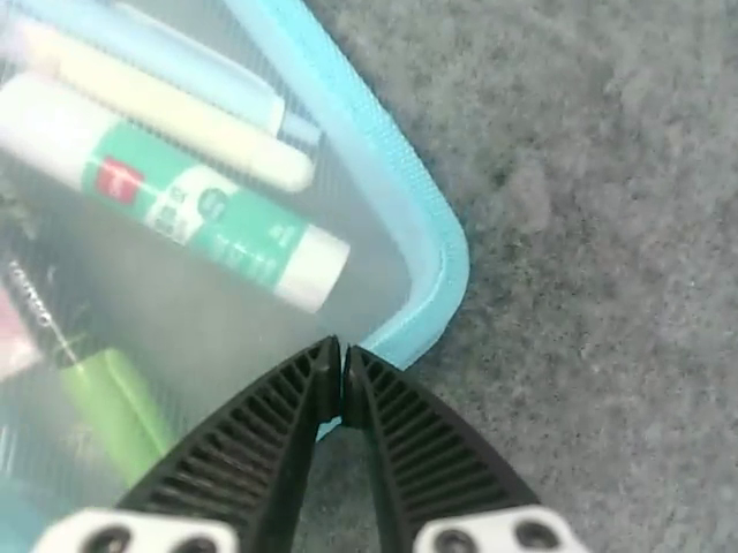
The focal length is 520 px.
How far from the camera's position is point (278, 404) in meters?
0.107

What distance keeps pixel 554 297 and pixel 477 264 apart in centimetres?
2.8

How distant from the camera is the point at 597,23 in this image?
0.579 ft

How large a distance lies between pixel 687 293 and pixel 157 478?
17.1 cm

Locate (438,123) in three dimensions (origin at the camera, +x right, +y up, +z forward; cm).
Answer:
(1.9, 4.9, 16.6)

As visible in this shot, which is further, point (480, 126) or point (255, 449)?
point (480, 126)

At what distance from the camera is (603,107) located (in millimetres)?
176

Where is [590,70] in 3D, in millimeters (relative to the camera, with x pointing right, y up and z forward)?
(71, 69, 176)

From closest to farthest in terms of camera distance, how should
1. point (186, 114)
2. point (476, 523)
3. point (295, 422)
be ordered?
point (476, 523), point (295, 422), point (186, 114)

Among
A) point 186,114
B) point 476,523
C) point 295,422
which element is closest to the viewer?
point 476,523

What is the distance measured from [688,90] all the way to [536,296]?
0.306 feet

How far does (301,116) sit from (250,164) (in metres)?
0.022

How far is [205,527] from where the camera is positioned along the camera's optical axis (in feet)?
0.239

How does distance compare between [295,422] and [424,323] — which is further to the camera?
[424,323]

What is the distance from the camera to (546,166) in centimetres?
17.1

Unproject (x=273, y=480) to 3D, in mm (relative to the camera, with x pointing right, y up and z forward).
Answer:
(-18, -34, 88)

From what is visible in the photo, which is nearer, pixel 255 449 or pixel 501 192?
pixel 255 449

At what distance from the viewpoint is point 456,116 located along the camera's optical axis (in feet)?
0.548

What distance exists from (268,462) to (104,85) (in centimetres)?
12.7

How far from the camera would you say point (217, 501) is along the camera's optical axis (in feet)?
0.274

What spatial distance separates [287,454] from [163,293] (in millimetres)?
83

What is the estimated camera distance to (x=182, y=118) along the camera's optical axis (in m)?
0.159

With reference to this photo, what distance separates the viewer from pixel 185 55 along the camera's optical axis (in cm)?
16.0
